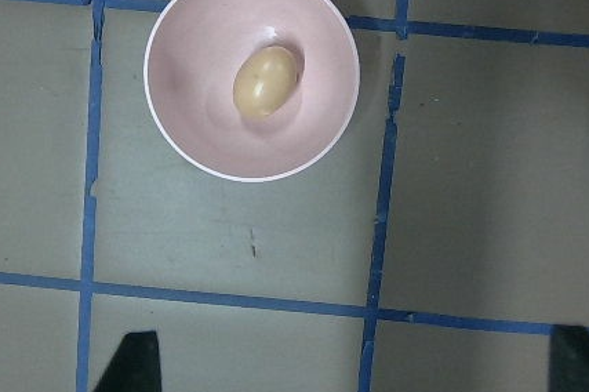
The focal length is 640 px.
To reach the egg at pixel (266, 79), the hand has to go left.
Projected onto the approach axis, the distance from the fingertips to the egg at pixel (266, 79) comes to 0.312 m.
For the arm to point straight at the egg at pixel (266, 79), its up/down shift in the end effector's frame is 0.050 m up.
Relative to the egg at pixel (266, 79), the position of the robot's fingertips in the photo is lower.
